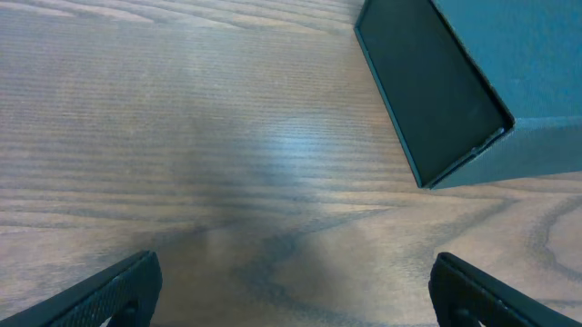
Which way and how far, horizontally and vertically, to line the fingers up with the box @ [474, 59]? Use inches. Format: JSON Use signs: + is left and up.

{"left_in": -4.1, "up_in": 2.0}

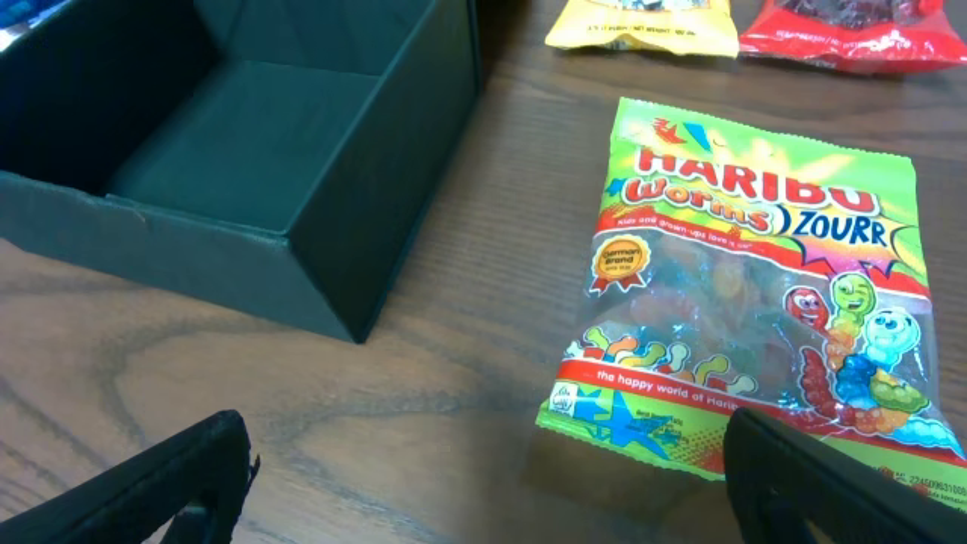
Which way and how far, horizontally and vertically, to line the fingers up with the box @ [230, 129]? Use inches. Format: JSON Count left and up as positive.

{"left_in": 6.2, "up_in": 0.9}

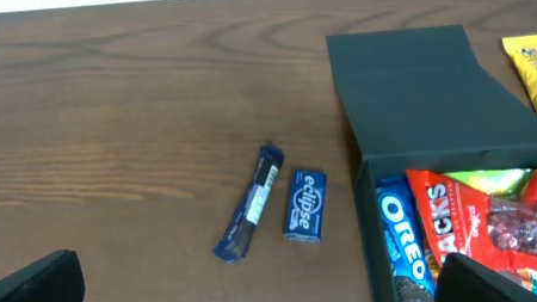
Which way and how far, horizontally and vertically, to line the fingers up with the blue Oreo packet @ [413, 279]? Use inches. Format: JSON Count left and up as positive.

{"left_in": -5.9, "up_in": -8.3}

